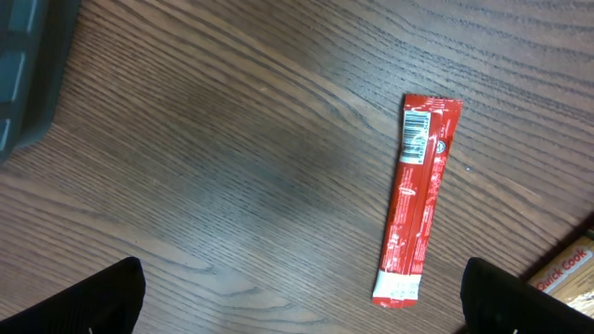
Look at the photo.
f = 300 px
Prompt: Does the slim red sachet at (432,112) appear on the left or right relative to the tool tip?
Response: right

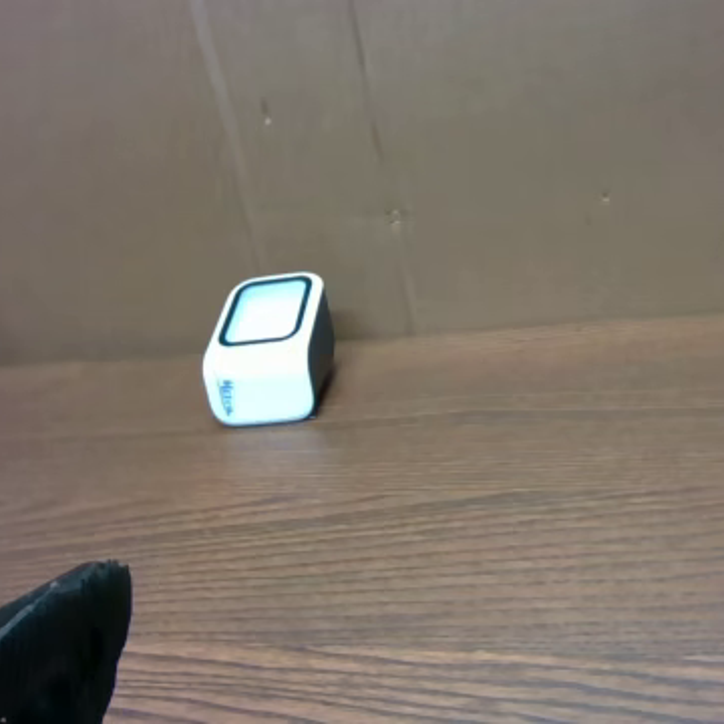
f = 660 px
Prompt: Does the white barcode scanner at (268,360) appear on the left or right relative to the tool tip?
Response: left

